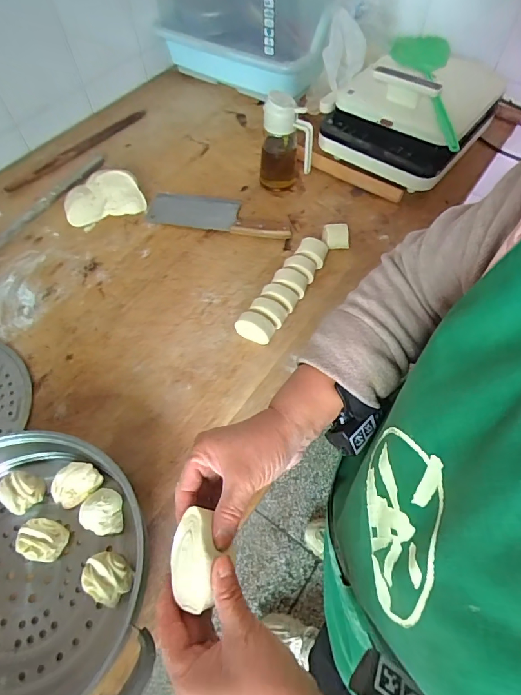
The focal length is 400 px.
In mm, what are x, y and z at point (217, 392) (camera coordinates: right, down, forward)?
(-67, 70, 631)

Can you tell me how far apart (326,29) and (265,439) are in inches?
39.81

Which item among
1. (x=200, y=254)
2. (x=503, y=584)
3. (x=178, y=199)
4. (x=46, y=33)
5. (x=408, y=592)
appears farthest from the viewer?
(x=46, y=33)

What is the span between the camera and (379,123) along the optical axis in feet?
2.734

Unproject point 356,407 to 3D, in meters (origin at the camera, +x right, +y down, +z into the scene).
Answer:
(0.085, 0.053, 0.354)

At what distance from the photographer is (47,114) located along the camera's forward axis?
139.0 cm

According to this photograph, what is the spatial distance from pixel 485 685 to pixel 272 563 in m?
1.142

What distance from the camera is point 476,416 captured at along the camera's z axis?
0.211 m

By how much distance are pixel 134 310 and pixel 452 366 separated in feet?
1.978

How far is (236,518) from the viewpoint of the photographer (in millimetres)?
309

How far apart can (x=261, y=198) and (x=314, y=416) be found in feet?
2.175

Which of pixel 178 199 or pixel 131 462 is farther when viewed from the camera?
pixel 178 199

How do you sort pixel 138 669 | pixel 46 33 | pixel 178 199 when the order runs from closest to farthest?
pixel 138 669 < pixel 178 199 < pixel 46 33

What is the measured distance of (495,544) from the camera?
18.0 cm

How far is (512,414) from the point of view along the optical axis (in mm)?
192

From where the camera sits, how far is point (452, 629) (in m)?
0.197

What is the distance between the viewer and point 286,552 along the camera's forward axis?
4.006 feet

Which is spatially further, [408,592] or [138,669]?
[138,669]

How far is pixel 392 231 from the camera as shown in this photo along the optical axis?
2.659ft

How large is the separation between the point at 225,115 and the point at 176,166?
0.257m

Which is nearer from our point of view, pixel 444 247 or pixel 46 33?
pixel 444 247

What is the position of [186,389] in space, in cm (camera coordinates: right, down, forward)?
(-11.7, 6.7, 63.9)

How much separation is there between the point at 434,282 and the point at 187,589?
0.302 meters
